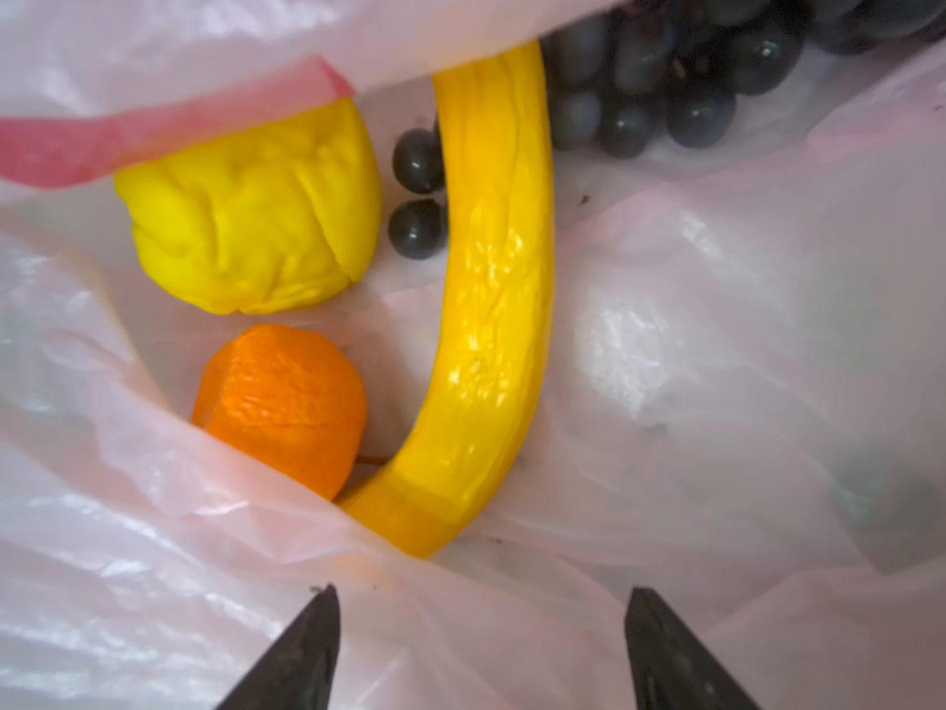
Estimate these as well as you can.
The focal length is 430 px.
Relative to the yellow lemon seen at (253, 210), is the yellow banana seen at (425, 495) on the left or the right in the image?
Right
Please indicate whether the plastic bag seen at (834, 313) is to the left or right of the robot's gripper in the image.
Right
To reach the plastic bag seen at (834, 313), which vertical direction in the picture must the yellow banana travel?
Up
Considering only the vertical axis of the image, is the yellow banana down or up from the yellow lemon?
Down
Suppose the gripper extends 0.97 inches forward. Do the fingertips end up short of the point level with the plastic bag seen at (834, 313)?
Yes
